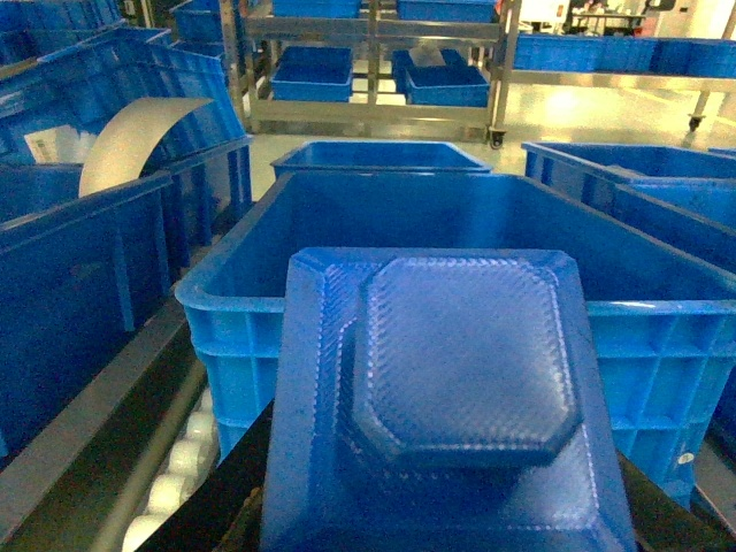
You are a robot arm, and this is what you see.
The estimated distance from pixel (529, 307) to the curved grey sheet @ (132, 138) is 604 millimetres.
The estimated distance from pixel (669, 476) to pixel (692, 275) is 130 millimetres.
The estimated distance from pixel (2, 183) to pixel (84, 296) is 289 millimetres.
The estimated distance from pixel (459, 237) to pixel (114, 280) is 433 millimetres.
